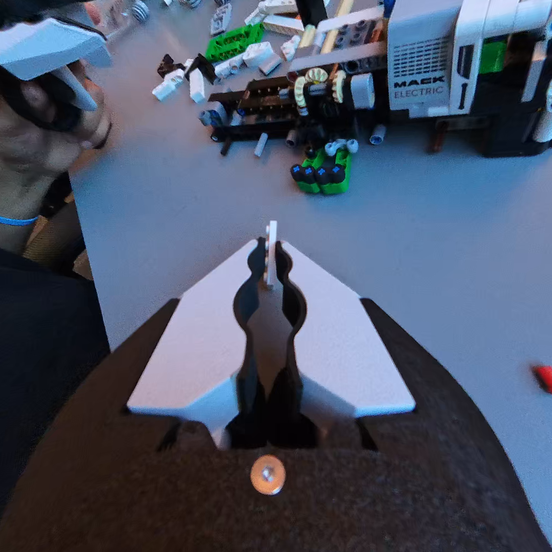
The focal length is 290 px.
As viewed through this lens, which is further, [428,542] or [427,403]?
[427,403]

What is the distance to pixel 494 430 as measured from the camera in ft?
0.369

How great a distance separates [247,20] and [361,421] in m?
0.328

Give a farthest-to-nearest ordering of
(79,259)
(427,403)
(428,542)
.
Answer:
(79,259) > (427,403) > (428,542)

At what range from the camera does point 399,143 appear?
0.542 ft

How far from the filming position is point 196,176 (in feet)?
0.774

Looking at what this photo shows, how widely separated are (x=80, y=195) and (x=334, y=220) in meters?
0.286

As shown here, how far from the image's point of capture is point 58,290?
0.850ft

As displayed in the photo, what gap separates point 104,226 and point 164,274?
0.347ft

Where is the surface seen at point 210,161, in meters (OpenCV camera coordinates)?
(-0.053, -0.093, 0.233)

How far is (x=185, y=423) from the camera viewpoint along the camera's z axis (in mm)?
61

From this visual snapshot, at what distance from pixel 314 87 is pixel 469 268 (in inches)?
4.41

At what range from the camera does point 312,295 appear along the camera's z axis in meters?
0.097

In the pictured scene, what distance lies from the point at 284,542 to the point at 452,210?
149 mm

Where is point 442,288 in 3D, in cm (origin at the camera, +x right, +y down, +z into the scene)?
(7.6, 0.5, 13.5)

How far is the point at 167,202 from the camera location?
0.791 ft

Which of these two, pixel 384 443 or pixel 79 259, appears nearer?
pixel 384 443

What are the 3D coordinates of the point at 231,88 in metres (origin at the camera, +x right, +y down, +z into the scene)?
(-0.038, -0.163, 0.249)

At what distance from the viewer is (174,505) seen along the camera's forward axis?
1.82 inches

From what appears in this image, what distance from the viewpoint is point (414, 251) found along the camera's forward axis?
145 millimetres

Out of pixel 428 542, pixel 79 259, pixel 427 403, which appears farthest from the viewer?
pixel 79 259

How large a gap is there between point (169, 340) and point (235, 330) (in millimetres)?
18
